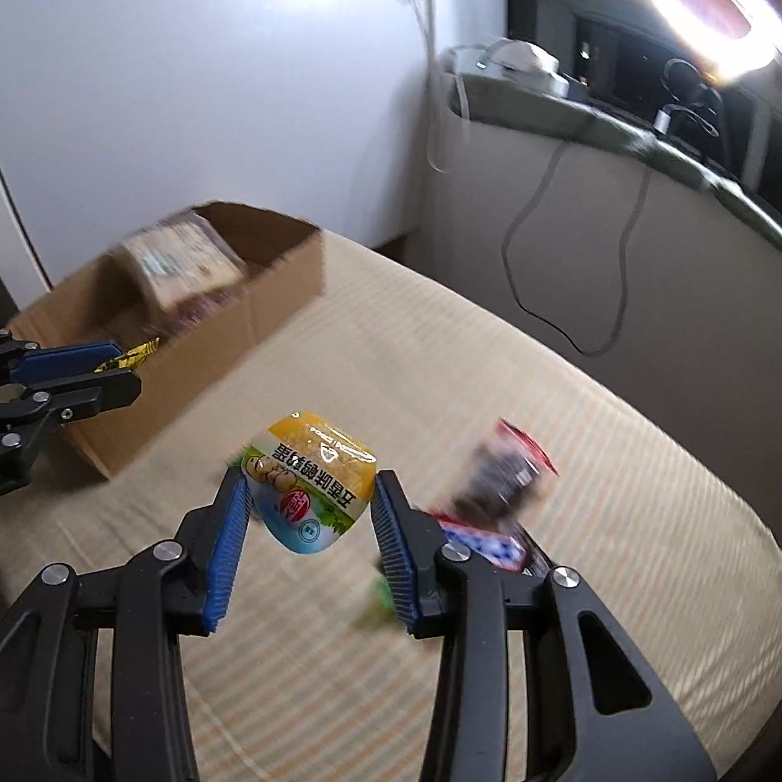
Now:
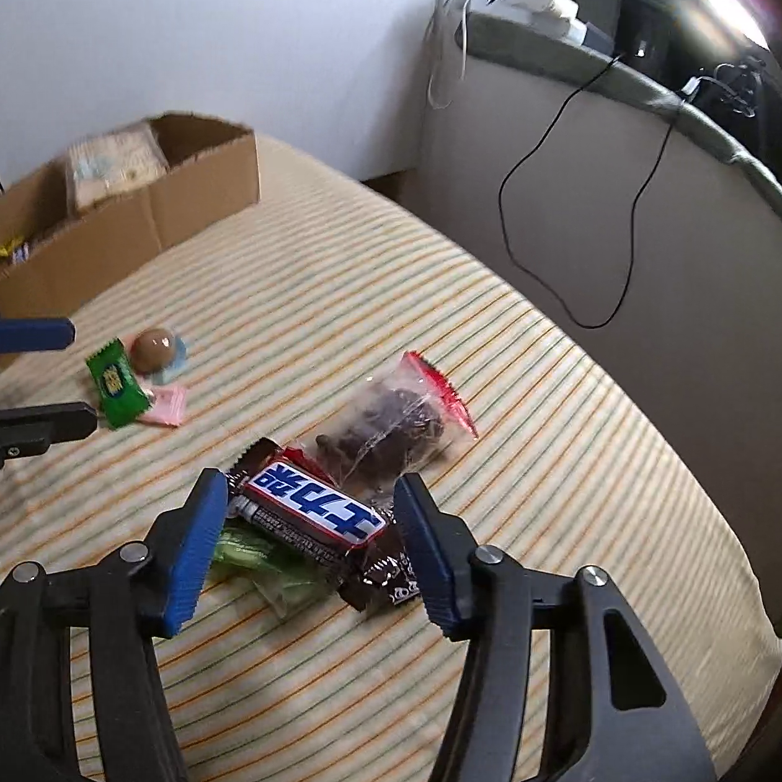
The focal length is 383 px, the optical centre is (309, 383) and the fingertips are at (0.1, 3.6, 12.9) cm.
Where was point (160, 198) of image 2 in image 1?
[256, 299]
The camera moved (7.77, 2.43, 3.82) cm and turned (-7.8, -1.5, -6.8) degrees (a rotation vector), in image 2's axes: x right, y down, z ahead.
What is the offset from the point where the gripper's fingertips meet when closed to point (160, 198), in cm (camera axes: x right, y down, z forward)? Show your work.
Same point in image 1: (256, 299)
Lens distortion: too large to triangulate
Depth ≈ 21.9 cm
Right of the camera ≈ -9.9 cm
Down from the camera ≈ -12.2 cm
Offset = (right, down, depth) - fingertips = (-9.9, -12.2, 21.9) - (0.1, 3.6, 12.9) = (-10.0, -15.8, 9.0) cm
Between the fingers? no
